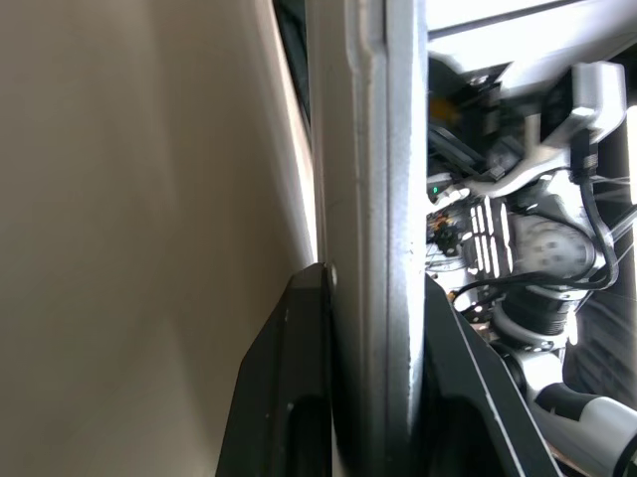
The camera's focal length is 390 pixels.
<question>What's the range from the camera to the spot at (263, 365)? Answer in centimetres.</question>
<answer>About 6.4 cm from the camera.</answer>
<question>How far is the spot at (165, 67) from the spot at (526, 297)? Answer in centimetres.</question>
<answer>About 33.6 cm, straight-line.</answer>
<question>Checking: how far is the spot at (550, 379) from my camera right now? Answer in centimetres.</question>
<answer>Its depth is about 35.3 cm.</answer>
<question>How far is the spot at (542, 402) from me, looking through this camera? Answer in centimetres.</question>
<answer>It's about 33.9 cm away.</answer>
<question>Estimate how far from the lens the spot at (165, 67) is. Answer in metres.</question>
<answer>Around 0.118 m.</answer>
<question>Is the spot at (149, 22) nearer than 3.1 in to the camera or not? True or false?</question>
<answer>false</answer>
